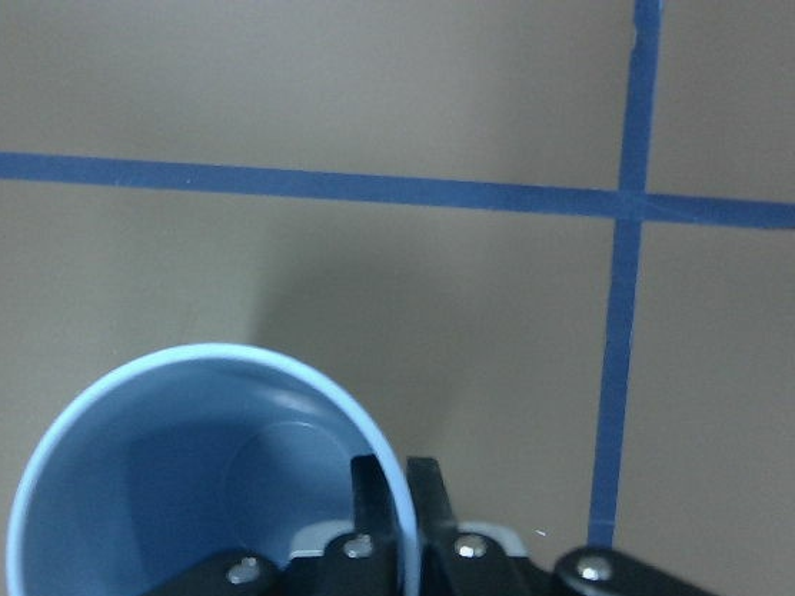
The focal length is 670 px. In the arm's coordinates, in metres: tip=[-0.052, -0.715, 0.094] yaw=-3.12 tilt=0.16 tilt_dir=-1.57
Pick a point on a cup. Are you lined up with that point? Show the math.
Cup: at (205, 449)
Where the gripper would land: (397, 503)
Offset right in the picture: about -0.058 m
Offset up in the picture: about 0.003 m
Picture right, in the arm's axes = (cos(yaw), sin(yaw)) = (cos(-3.12), sin(-3.12)) = (-1.000, -0.022)
Picture up, in the arm's axes = (-sin(yaw), cos(yaw)) = (0.022, -1.000)
Move = offset right * picture right + offset up * picture up = -0.058 * (-1.000, -0.022) + 0.003 * (0.022, -1.000) = (0.058, -0.002) m
Goal = tip + move = (-0.052, -0.715) + (0.058, -0.002) = (0.006, -0.717) m
Length of the move = sqrt(0.058^2 + (-0.002)^2) = 0.058 m
Lined up (within 0.02 m)? 0.058 >= 0.02, so no
